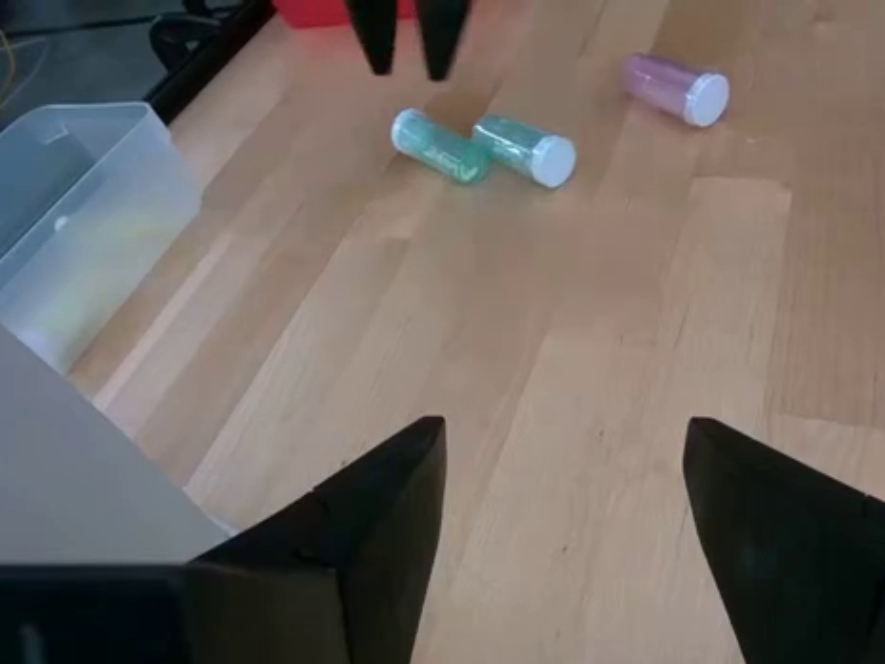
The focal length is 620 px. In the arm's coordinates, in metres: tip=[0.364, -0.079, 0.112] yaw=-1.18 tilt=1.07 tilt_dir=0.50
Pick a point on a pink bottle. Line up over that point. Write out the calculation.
Pink bottle: pixel (689, 94)
Spot straight below the gripper: (613, 646)
Error right in the image ≈ 0.074 m
Error up in the image ≈ 0.266 m
Image right, in the arm's axes = (cos(yaw), sin(yaw)) = (cos(-1.18), sin(-1.18)) = (0.381, -0.925)
Image up, in the arm's axes = (-sin(yaw), cos(yaw)) = (0.925, 0.381)
Move = error right · image right + error up · image up = 0.074 · (0.381, -0.925) + 0.266 · (0.925, 0.381) = (0.274, 0.033) m
New position = tip + move = (0.364, -0.079) + (0.274, 0.033) = (0.638, -0.046) m
Distance to move = √(0.274² + 0.033²) = 0.276 m
Lined up before moving (within 0.02 m)? 0.276 ≥ 0.02, so no
